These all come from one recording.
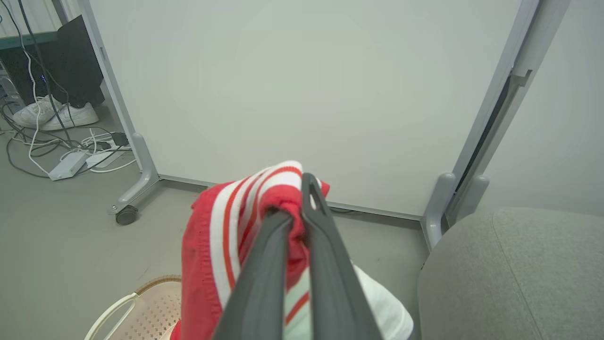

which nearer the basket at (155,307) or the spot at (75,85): The basket at (155,307).
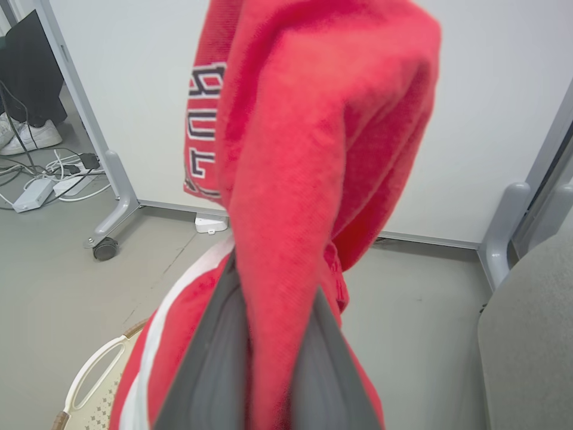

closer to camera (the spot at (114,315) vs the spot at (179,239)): The spot at (114,315).
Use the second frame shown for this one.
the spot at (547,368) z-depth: 280 mm.
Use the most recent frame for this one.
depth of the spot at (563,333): 277 mm.
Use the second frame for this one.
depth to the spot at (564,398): 249 mm.
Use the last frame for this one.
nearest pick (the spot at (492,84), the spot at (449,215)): The spot at (492,84).
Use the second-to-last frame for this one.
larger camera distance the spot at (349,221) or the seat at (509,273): The spot at (349,221).
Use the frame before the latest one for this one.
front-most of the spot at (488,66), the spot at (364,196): The spot at (488,66).
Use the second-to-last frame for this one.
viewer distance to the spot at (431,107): 510 mm.
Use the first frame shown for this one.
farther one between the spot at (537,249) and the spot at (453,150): The spot at (453,150).
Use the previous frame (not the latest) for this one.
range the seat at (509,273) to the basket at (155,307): 577 mm.
